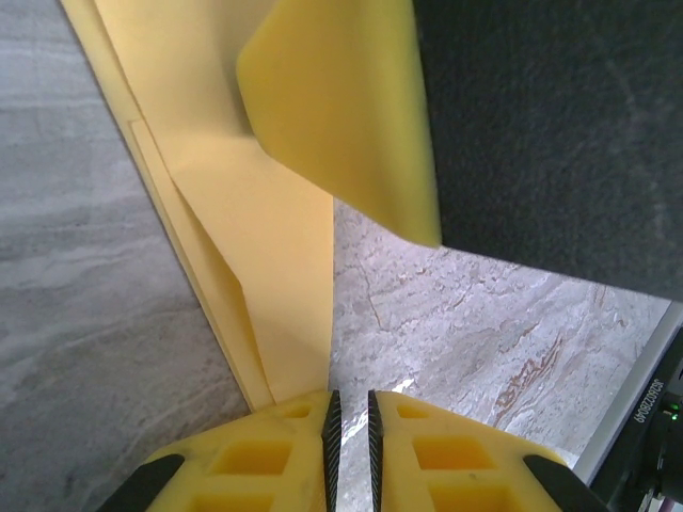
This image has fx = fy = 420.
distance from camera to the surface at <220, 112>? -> It's 3 inches away.
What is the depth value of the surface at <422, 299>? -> Somewhere near 4 inches.
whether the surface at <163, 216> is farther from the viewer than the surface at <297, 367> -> nope
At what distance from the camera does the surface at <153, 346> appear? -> That's 3 inches.
